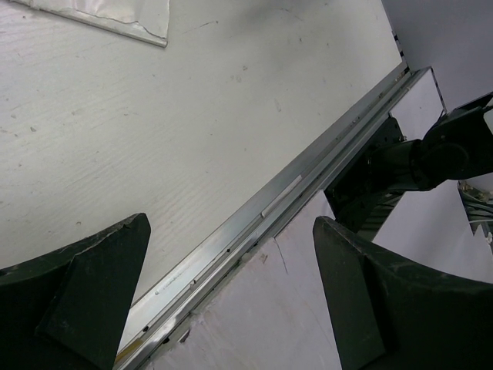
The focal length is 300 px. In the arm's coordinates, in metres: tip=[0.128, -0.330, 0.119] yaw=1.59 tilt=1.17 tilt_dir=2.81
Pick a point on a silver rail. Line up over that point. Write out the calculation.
Silver rail: pixel (308, 186)
Spot straight below the gripper: (150, 226)
Error right in the picture ≈ 0.179 m
Error up in the picture ≈ 0.049 m
Picture right, in the arm's axes = (cos(yaw), sin(yaw)) = (cos(1.59), sin(1.59)) = (-0.019, 1.000)
Picture up, in the arm's axes = (-sin(yaw), cos(yaw)) = (-1.000, -0.019)
Move = error right × picture right + error up × picture up = 0.179 × (-0.019, 1.000) + 0.049 × (-1.000, -0.019) = (-0.052, 0.178) m
Target = tip + move = (0.128, -0.330) + (-0.052, 0.178) = (0.076, -0.152) m
Length of the move = √((-0.052)² + 0.178²) = 0.185 m
Lined up to begin with (within 0.02 m)? 0.185 ≥ 0.02, so no
